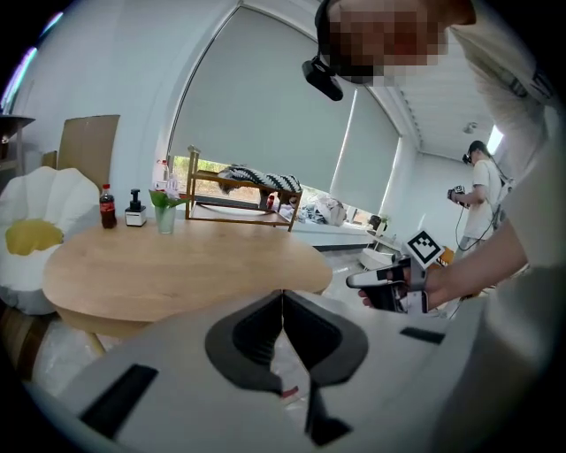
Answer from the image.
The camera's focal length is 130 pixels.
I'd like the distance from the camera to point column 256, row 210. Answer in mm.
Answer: It's about 1076 millimeters away.
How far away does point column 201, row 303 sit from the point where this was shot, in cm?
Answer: Around 22.8 centimeters.
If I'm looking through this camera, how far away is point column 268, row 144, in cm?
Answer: Depth: 108.8 centimeters.
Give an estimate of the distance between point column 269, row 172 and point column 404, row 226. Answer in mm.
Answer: It's about 3006 millimeters.
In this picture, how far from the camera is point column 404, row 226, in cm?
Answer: I'd say 226.6 centimeters.
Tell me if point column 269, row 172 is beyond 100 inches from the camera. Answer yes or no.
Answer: no
